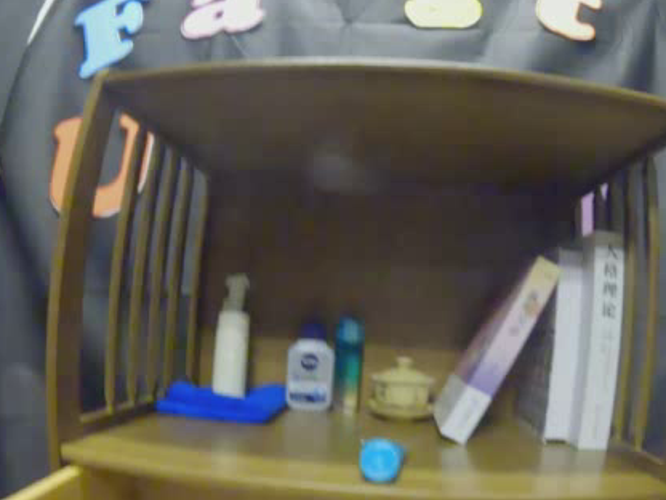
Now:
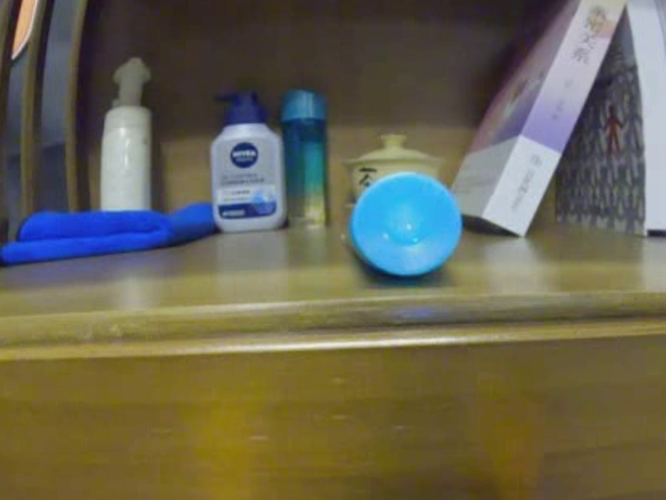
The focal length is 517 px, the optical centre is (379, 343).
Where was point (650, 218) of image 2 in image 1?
[549, 432]
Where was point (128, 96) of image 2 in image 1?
[235, 302]
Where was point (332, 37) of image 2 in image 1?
[375, 275]
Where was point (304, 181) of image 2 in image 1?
[346, 380]
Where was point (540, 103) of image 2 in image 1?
[484, 364]
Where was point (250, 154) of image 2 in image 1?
[313, 362]
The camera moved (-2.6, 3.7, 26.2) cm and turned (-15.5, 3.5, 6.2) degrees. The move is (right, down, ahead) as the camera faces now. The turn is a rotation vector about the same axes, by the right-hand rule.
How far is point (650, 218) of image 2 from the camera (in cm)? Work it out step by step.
Match in image 1: (549, 432)
Lens distortion: too large to triangulate
Depth ≈ 30.3 cm
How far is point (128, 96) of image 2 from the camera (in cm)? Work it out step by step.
Match in image 1: (235, 302)
Lens distortion: too large to triangulate
Depth ≈ 38.4 cm
